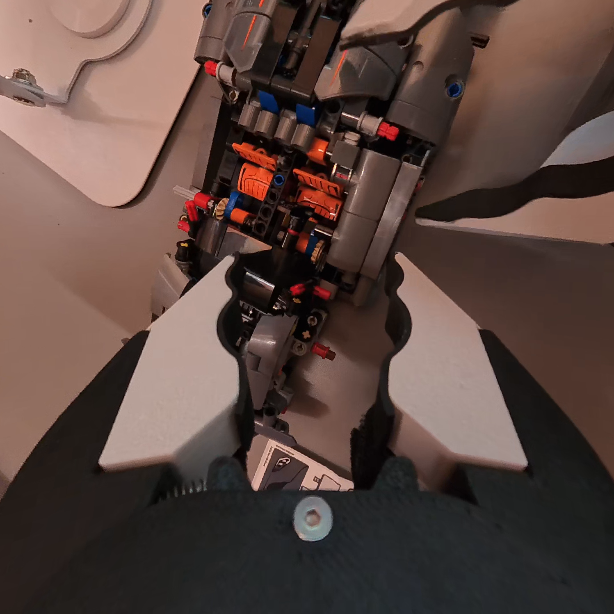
Input: Tell me which of point x=308, y=382 and point x=4, y=350 sits nearer to the lens.
Output: point x=308, y=382
Input: What depth does the camera see point x=374, y=62 at, in mm?
Output: 111
Input: Does point x=404, y=373 lie beyond 200 mm of the camera?
Output: No.
Input: What's the depth of point x=56, y=120 in this frame, in mm?
Output: 217
Input: What distance is point x=7, y=318 from the camera at, in mm?
Output: 264
